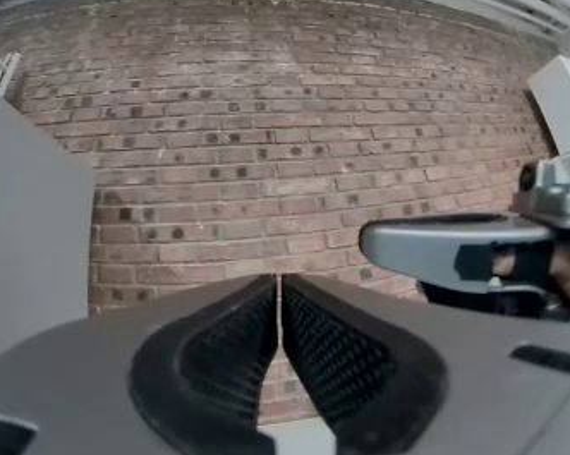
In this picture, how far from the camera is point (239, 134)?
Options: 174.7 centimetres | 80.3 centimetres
80.3 centimetres
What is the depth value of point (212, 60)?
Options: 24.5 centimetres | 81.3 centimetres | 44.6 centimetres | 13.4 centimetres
81.3 centimetres
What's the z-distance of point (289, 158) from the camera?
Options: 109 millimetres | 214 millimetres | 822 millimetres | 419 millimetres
822 millimetres
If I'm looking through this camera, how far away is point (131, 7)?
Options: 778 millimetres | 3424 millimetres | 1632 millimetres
778 millimetres
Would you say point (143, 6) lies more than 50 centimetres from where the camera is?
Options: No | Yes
Yes
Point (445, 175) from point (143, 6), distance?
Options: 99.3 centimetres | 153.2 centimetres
153.2 centimetres
